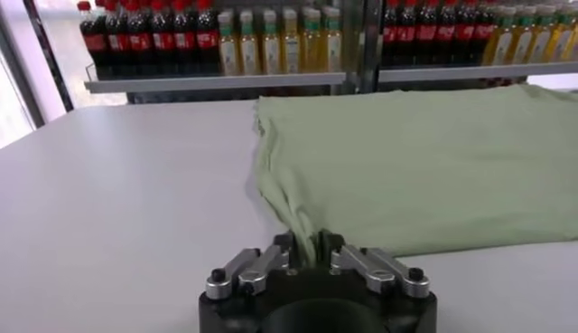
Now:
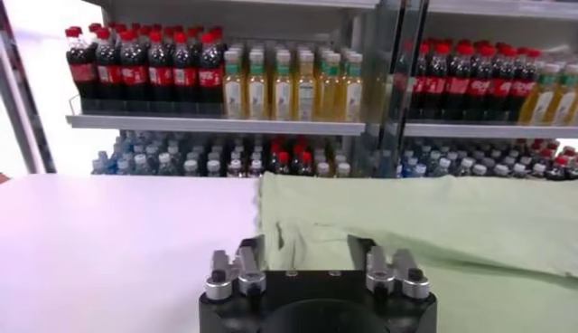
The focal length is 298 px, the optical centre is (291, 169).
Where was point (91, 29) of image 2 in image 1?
[98, 3]
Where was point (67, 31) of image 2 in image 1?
[78, 5]
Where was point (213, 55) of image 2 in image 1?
[208, 19]
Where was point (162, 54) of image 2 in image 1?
[163, 21]
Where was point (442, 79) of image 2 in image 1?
[411, 27]
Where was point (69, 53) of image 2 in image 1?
[82, 26]
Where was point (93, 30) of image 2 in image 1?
[100, 3]
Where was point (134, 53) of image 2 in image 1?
[139, 22]
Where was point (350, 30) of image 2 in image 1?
out of view
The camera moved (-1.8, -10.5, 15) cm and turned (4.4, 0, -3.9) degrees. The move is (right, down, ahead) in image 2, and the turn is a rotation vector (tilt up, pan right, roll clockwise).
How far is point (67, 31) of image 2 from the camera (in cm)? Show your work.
Same point in image 1: (78, 5)
Lens distortion: small
With the camera's turn undone = (78, 5) rotated by (-4.4, 0, 3.9) degrees = (97, 20)
Parallax in x = 97 - 67 = 30 px
Pixels from centre = 97 - 291 = -194 px
Depth = (focal length * move right - pixels from centre * move ahead) / parallax = (298 * (-1.8) - (-194) * 15) / 30 = (-536.4 - (-2910)) / 30 = 2373.6 / 30 = 79.1 cm
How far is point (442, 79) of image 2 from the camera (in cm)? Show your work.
Same point in image 1: (411, 27)
Lens distortion: small
With the camera's turn undone = (411, 27) rotated by (-4.4, 0, 3.9) degrees = (416, 62)
Parallax in x = 416 - 442 = -26 px
Pixels from centre = 416 - 291 = 125 px
Depth = (focal length * move right - pixels from centre * move ahead) / parallax = (298 * (-1.8) - 125 * 15) / (-26) = (-536.4 - 1875) / (-26) = -2411.4 / (-26) = 92.7 cm
